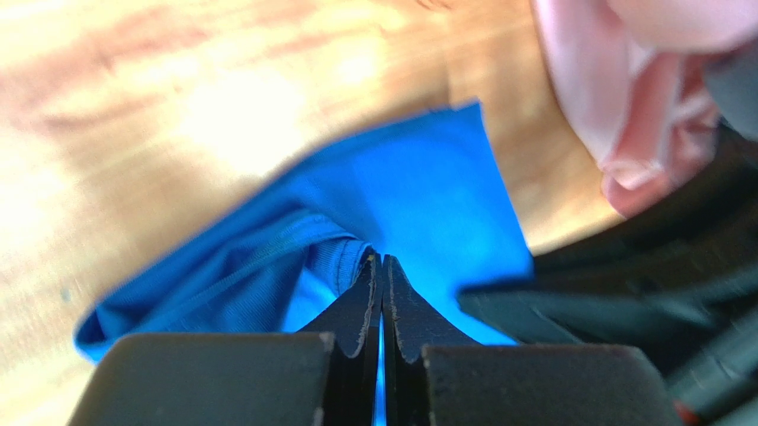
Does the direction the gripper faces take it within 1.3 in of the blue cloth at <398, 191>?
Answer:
Yes.
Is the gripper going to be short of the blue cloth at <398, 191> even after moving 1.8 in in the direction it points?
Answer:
No.
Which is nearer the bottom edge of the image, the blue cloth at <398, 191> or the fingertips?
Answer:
The fingertips.
